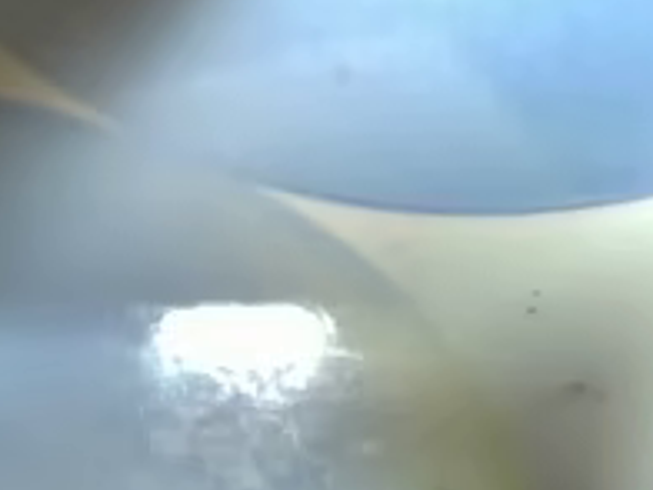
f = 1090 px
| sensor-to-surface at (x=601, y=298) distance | 8 cm |
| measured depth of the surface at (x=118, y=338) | 7 cm |
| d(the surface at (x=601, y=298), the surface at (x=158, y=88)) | 3 cm |
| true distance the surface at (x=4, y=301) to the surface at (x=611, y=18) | 4 cm |
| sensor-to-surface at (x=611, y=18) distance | 7 cm |
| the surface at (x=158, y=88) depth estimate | 6 cm |
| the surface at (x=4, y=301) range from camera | 7 cm |
